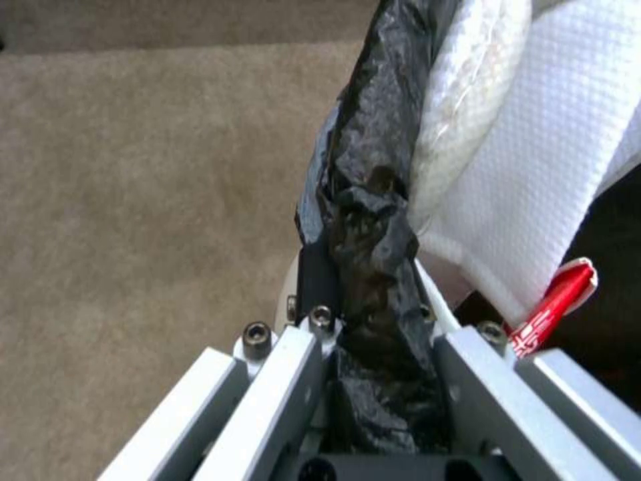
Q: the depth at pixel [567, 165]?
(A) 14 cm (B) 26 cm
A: A
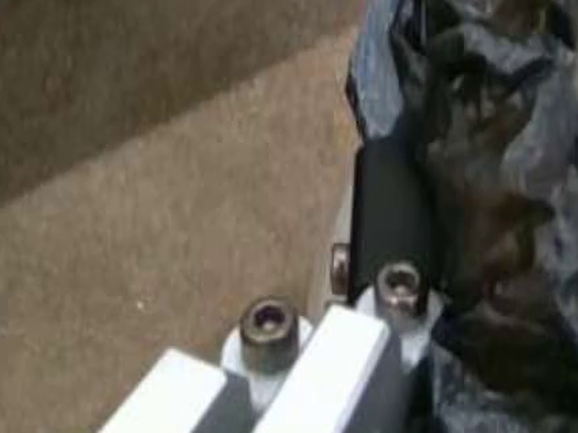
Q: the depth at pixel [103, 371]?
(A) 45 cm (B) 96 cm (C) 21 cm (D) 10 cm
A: A
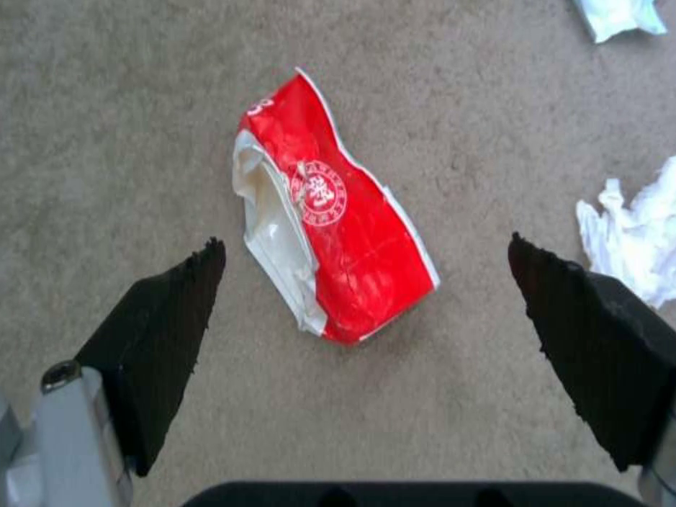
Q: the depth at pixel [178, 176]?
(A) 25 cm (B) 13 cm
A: A
